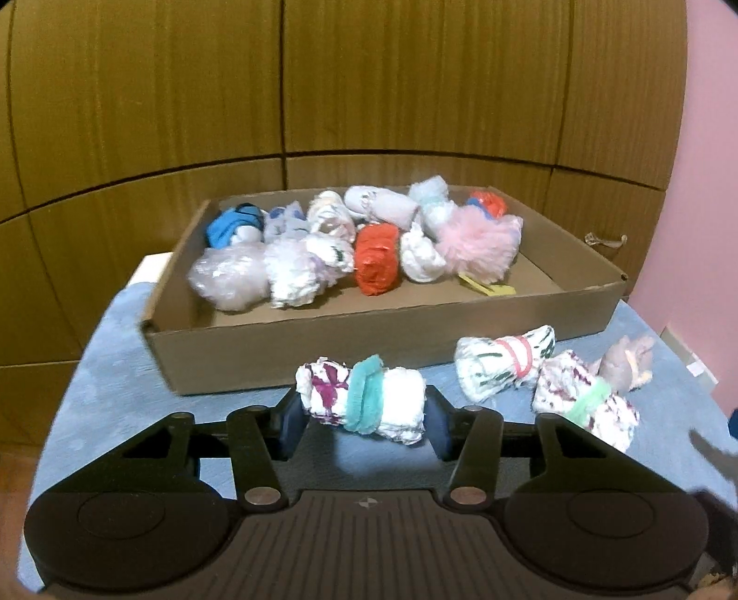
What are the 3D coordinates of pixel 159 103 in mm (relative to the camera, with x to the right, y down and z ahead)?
(-203, -194, 254)

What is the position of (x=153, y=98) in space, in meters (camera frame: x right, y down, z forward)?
(-0.210, -0.198, 0.249)

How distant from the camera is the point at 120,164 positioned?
27.5 centimetres

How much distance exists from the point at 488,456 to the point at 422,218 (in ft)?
0.81

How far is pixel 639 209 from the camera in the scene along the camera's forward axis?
46.1cm

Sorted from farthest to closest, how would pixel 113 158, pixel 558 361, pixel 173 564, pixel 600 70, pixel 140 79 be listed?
pixel 600 70
pixel 113 158
pixel 140 79
pixel 558 361
pixel 173 564

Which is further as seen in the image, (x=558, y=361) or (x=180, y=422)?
(x=558, y=361)

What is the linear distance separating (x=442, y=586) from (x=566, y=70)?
48.4 cm

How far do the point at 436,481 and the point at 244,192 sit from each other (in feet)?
1.03

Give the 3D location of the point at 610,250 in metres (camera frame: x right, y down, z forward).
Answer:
(0.419, -0.089, 0.496)

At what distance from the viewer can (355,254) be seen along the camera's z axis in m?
0.25

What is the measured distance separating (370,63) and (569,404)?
329 millimetres

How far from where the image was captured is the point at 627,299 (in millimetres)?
591

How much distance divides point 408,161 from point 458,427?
0.31 metres

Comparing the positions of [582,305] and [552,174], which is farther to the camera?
[552,174]

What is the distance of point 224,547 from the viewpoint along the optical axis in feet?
0.13

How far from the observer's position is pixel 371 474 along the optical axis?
0.478 ft

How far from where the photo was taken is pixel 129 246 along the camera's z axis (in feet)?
1.07

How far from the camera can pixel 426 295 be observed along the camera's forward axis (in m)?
0.26

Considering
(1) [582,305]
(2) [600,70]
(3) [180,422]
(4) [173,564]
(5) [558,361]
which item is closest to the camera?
(4) [173,564]

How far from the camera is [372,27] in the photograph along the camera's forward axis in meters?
0.26

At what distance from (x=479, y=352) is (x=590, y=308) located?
0.10 m

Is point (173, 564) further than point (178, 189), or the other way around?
point (178, 189)
